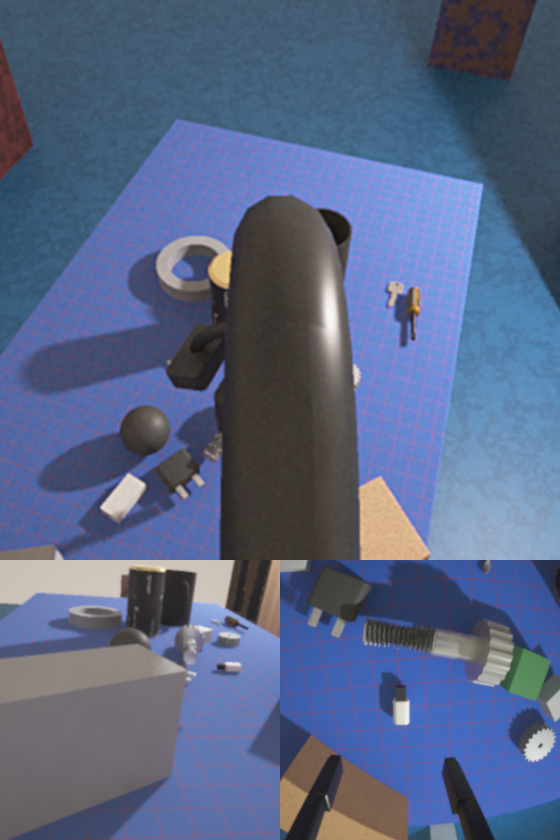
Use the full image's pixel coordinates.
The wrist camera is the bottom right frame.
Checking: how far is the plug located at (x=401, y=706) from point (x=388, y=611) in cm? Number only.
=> 7.8
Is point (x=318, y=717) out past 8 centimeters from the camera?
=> yep
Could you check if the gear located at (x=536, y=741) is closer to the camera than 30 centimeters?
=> yep
